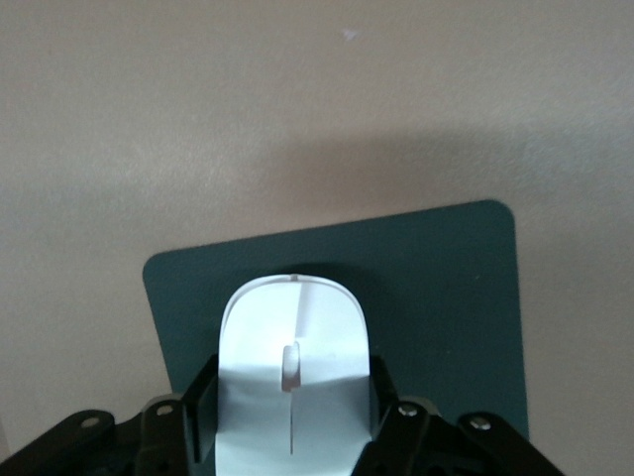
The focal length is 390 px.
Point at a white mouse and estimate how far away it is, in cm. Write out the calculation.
Pixel: (293, 354)
Edges: (219, 375), (368, 375)
Span in pixels = 368 - 219 = 149 px
Actual span ~ 5.1 cm
Depth = focal length * actual span / span in pixels = 390 * 5.1 / 149 = 13.3 cm
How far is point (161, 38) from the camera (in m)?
0.152
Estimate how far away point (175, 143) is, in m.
0.159
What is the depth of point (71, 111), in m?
0.158
